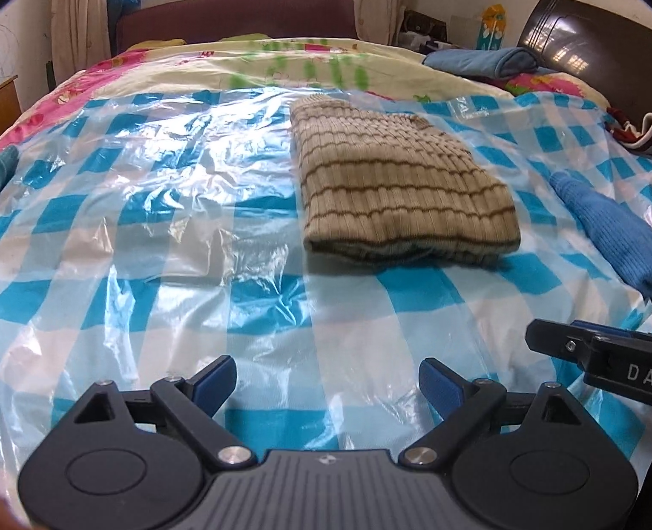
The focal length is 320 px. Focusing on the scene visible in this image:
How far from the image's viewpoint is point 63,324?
0.167m

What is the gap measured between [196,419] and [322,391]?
10.9 centimetres

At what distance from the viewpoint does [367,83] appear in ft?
1.913

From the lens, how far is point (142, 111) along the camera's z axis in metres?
0.420

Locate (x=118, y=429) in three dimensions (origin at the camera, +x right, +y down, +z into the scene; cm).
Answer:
(-5.1, 3.9, 5.7)

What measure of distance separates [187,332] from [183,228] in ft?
0.342

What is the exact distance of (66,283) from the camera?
0.197 meters

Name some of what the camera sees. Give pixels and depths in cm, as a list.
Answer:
- checked plastic sheet [162, 230]: 24.8 cm
- folded striped beige sweater [403, 191]: 25.4 cm

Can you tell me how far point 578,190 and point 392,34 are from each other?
6.130 feet

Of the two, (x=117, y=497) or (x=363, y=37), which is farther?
(x=363, y=37)

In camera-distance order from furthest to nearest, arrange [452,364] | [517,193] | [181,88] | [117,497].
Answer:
1. [181,88]
2. [517,193]
3. [452,364]
4. [117,497]

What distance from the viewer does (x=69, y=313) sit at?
17.5 centimetres

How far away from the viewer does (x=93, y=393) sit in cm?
7.1

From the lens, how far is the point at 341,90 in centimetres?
52.9

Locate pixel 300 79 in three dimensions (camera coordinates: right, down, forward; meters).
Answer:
(-0.054, -0.392, 0.586)

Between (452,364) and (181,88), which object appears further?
(181,88)

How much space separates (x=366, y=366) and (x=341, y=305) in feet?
0.166

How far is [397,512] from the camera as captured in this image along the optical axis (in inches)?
1.62
